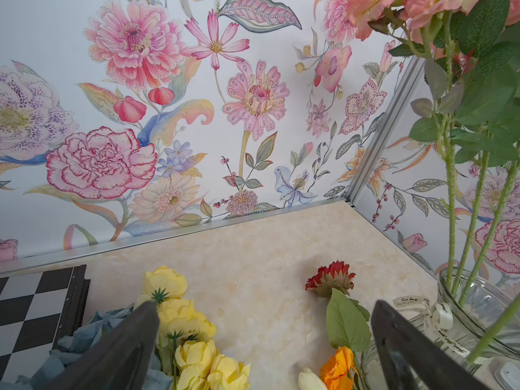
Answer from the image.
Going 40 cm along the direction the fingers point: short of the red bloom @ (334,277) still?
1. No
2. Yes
1.

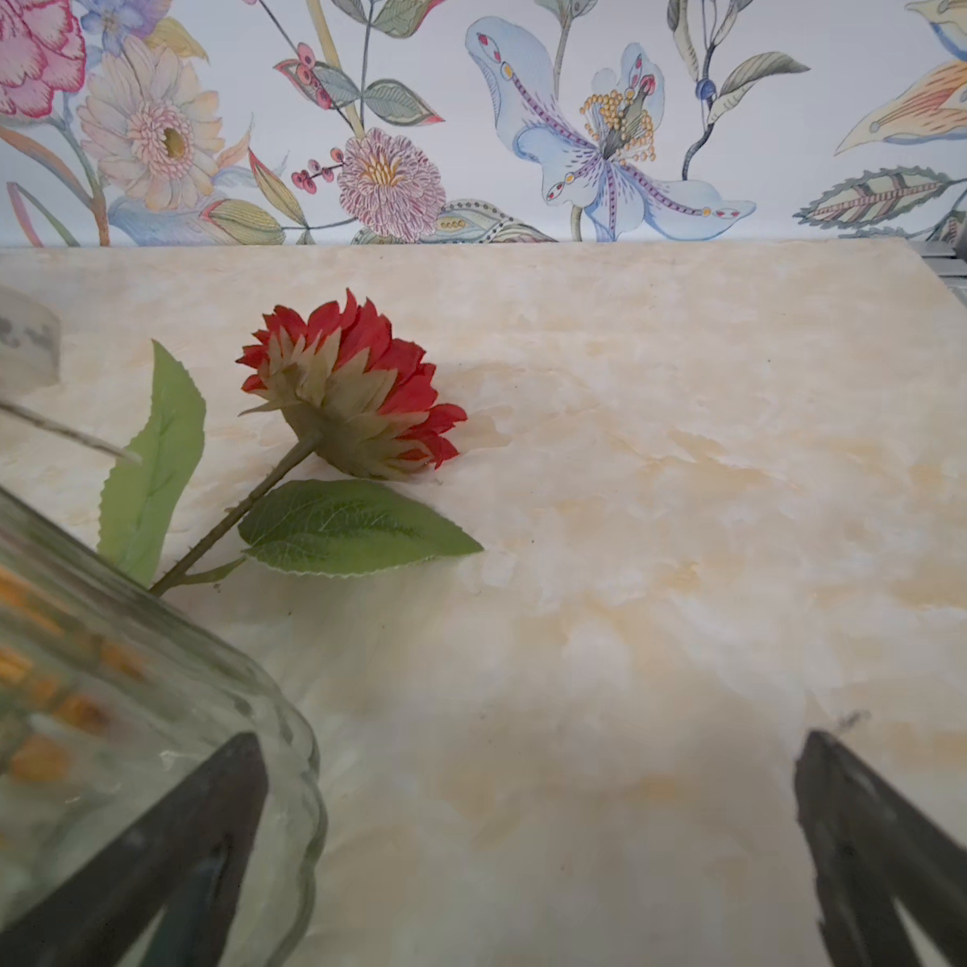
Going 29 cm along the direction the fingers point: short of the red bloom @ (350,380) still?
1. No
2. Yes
1.

